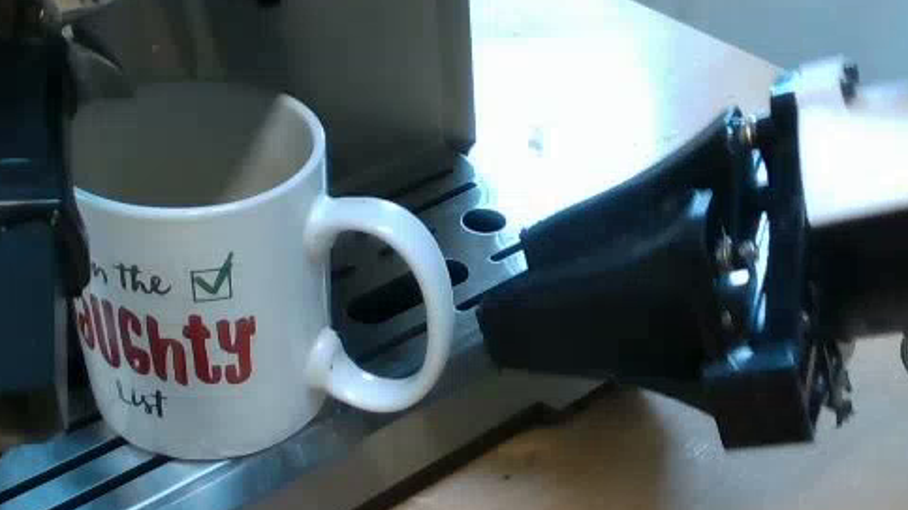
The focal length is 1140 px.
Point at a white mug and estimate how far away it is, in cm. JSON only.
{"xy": [215, 354], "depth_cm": 33.7}
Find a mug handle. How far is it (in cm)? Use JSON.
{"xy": [331, 369], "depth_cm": 36.7}
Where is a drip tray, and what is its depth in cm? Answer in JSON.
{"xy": [81, 509], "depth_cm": 34.9}
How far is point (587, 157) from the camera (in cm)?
63.8
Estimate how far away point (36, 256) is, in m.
0.21
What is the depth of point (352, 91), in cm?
46.6
